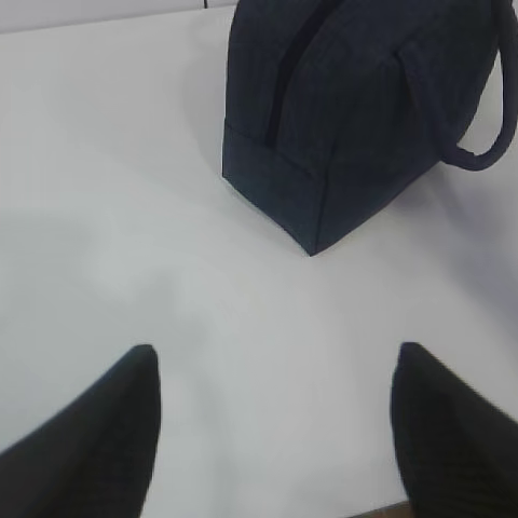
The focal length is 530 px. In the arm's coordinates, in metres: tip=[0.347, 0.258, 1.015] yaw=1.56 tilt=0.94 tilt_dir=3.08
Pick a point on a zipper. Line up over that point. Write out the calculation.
Zipper: at (277, 112)
Going straight down, the gripper lands at: (245, 509)
Gap right in the image ~ 0.014 m
Gap up in the image ~ 0.230 m
Image right, in the arm's axes = (cos(yaw), sin(yaw)) = (cos(1.56), sin(1.56)) = (0.011, 1.000)
Image up, in the arm's axes = (-sin(yaw), cos(yaw)) = (-1.000, 0.011)
Move = gap right * image right + gap up * image up = 0.014 * (0.011, 1.000) + 0.230 * (-1.000, 0.011) = (-0.230, 0.017) m
Target = tip + move = (0.347, 0.258) + (-0.230, 0.017) = (0.117, 0.275) m
Length of the move = sqrt((-0.230)**2 + 0.017**2) = 0.231 m
Lined up already (within 0.02 m)? 0.231 >= 0.02, so no
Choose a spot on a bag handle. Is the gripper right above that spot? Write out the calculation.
Bag handle: at (454, 155)
Going straight down, the gripper lands at: (245, 509)
Gap right in the image ~ 0.132 m
Gap up in the image ~ 0.202 m
Image right, in the arm's axes = (cos(yaw), sin(yaw)) = (cos(1.56), sin(1.56)) = (0.011, 1.000)
Image up, in the arm's axes = (-sin(yaw), cos(yaw)) = (-1.000, 0.011)
Move = gap right * image right + gap up * image up = 0.132 * (0.011, 1.000) + 0.202 * (-1.000, 0.011) = (-0.201, 0.134) m
Target = tip + move = (0.347, 0.258) + (-0.201, 0.134) = (0.146, 0.392) m
Length of the move = sqrt((-0.201)**2 + 0.134**2) = 0.242 m
Lined up (within 0.02 m)? 0.242 >= 0.02, so no
